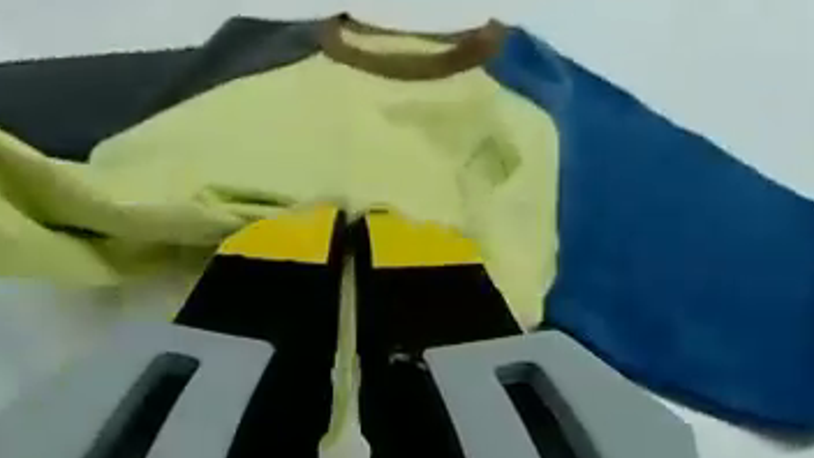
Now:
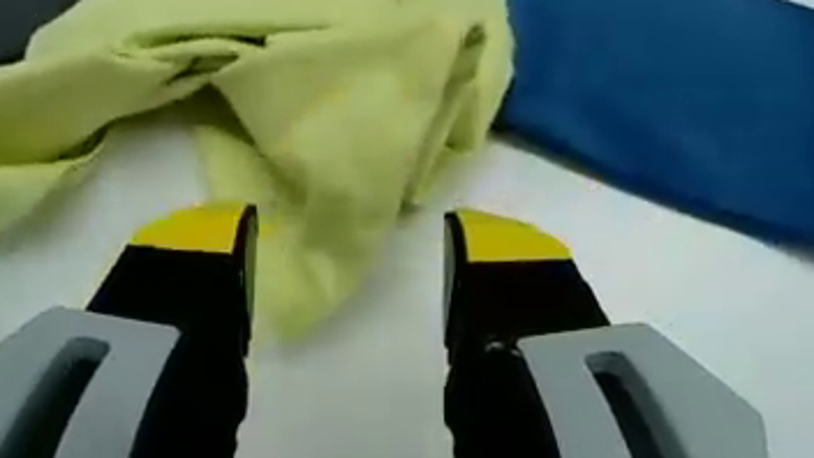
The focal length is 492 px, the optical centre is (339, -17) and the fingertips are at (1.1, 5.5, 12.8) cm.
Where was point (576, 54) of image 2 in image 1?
[610, 253]
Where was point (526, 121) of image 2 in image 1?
[556, 321]
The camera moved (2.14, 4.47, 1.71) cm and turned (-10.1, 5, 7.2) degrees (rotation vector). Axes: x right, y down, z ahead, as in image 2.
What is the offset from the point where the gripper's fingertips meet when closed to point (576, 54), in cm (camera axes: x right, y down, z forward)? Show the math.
Match in image 1: (610, 253)
Lens distortion: too large to triangulate
Estimated depth ≈ 18.0 cm
Right of the camera ≈ 9.5 cm
Down from the camera ≈ 2.8 cm
Offset = (right, down, depth) - fingertips = (9.5, 2.8, 18.0) - (1.1, 5.5, 12.8) = (8.4, -2.7, 5.2) cm
Between the fingers? no
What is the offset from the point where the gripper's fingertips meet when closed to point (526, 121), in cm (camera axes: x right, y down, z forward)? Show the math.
Match in image 1: (556, 321)
Lens distortion: too large to triangulate
Estimated depth ≈ 16.3 cm
Right of the camera ≈ 6.7 cm
Down from the camera ≈ 5.0 cm
Offset = (right, down, depth) - fingertips = (6.7, 5.0, 16.3) - (1.1, 5.5, 12.8) = (5.6, -0.5, 3.5) cm
Between the fingers? no
